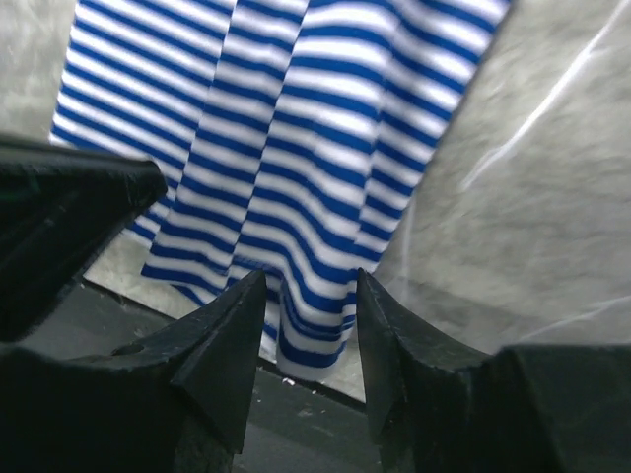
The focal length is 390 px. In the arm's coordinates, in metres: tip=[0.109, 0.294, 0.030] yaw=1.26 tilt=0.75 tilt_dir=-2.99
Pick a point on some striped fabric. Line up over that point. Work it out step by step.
Striped fabric: at (292, 118)
Spot straight below the gripper: (309, 282)
Error right in the image: about -0.007 m
Error up in the image: about 0.061 m
Image right, in the arm's axes = (cos(yaw), sin(yaw)) = (cos(1.26), sin(1.26)) = (0.306, 0.952)
Image up, in the arm's axes = (-sin(yaw), cos(yaw)) = (-0.952, 0.306)
Move = error right * image right + error up * image up = -0.007 * (0.306, 0.952) + 0.061 * (-0.952, 0.306) = (-0.060, 0.012) m
Target = tip + move = (0.109, 0.294) + (-0.060, 0.012) = (0.049, 0.306) m
Distance to move = sqrt((-0.060)^2 + 0.012^2) = 0.061 m
Lined up already (within 0.02 m)? 0.061 >= 0.02, so no
